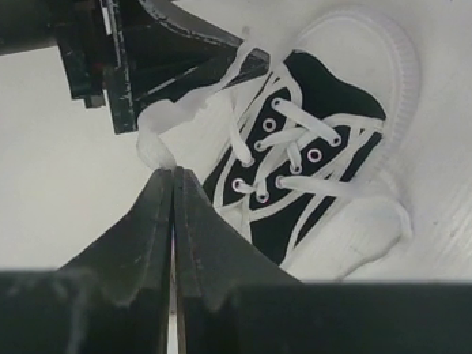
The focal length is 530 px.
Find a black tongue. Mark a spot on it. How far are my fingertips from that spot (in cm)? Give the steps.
Where the fingertips would meet: pixel (171, 173), depth ≈ 14.9 cm
Black tongue: pixel (329, 97), depth ≈ 34.2 cm
Ahead = object depth - fingertip depth = 34.2 - 14.9 = 19.3 cm
Right of the fingertips ≈ 10.0 cm
Down from the fingertips ≈ -2.6 cm
Straight-line distance = √(ahead² + right² + down²) = √(19.3² + 10.0² + (-2.6)²) = 21.9 cm
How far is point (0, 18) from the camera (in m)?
0.22
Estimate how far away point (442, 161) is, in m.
0.35
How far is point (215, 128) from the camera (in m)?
0.41
